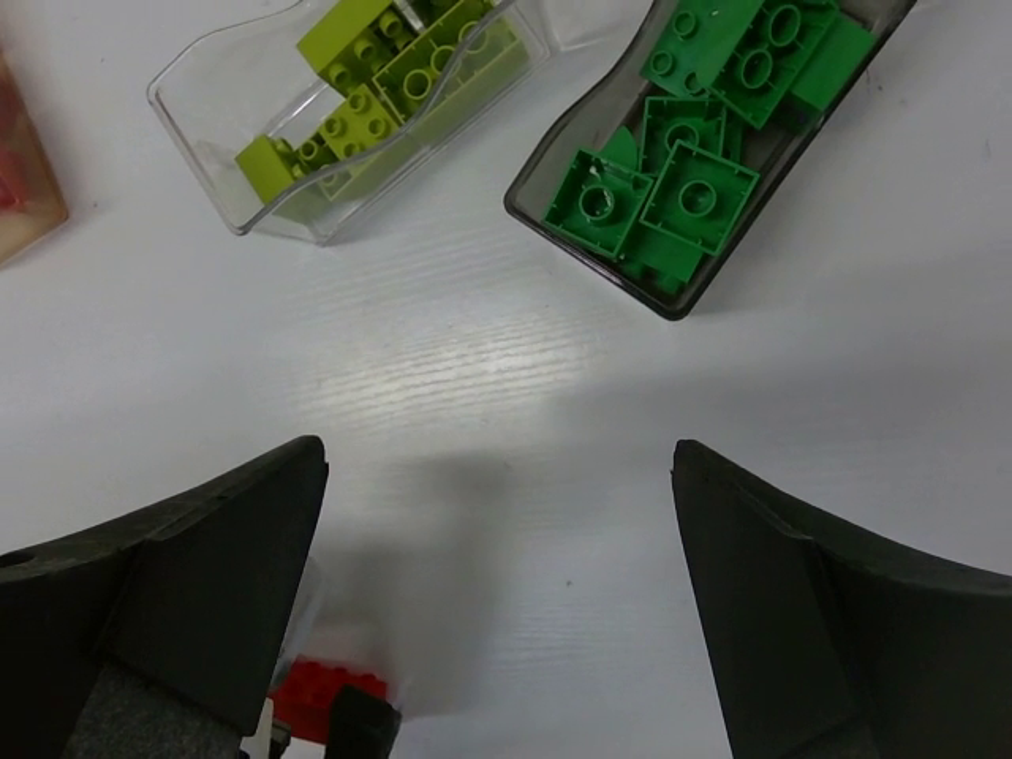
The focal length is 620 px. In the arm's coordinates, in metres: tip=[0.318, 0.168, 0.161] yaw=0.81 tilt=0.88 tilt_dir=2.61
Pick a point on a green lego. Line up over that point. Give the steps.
Green lego: at (701, 193)
Spot straight below the gripper: (592, 408)
Gap right in the image ≈ 0.048 m
Gap up in the image ≈ 0.084 m
Image right, in the arm's axes = (cos(yaw), sin(yaw)) = (cos(0.81), sin(0.81)) = (0.689, 0.724)
Image up, in the arm's axes = (-sin(yaw), cos(yaw)) = (-0.724, 0.689)
Move = gap right × image right + gap up × image up = 0.048 × (0.689, 0.724) + 0.084 × (-0.724, 0.689) = (-0.028, 0.093) m
New position = tip + move = (0.318, 0.168) + (-0.028, 0.093) = (0.290, 0.261) m
Length of the move = √((-0.028)² + 0.093²) = 0.097 m
Lined up already (within 0.02 m)? 0.097 ≥ 0.02, so no
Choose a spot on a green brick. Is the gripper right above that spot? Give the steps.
Green brick: at (672, 119)
Spot straight below the gripper: (592, 408)
Gap right in the image ≈ 0.037 m
Gap up in the image ≈ 0.121 m
Image right, in the arm's axes = (cos(yaw), sin(yaw)) = (cos(0.81), sin(0.81)) = (0.689, 0.724)
Image up, in the arm's axes = (-sin(yaw), cos(yaw)) = (-0.724, 0.689)
Move = gap right × image right + gap up × image up = 0.037 × (0.689, 0.724) + 0.121 × (-0.724, 0.689) = (-0.062, 0.110) m
New position = tip + move = (0.318, 0.168) + (-0.062, 0.110) = (0.256, 0.278) m
Length of the move = √((-0.062)² + 0.110²) = 0.126 m
Lined up (within 0.02 m)? 0.126 ≥ 0.02, so no
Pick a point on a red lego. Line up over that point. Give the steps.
Red lego: at (304, 696)
Spot straight below the gripper: (592, 408)
Gap right in the image ≈ -0.136 m
Gap up in the image ≈ -0.142 m
Image right, in the arm's axes = (cos(yaw), sin(yaw)) = (cos(0.81), sin(0.81)) = (0.689, 0.724)
Image up, in the arm's axes = (-sin(yaw), cos(yaw)) = (-0.724, 0.689)
Move = gap right × image right + gap up × image up = -0.136 × (0.689, 0.724) + (-0.142) × (-0.724, 0.689) = (0.009, -0.196) m
New position = tip + move = (0.318, 0.168) + (0.009, -0.196) = (0.327, -0.028) m
Length of the move = √(0.009² + (-0.196)²) = 0.196 m
Lined up already (within 0.02 m)? 0.196 ≥ 0.02, so no
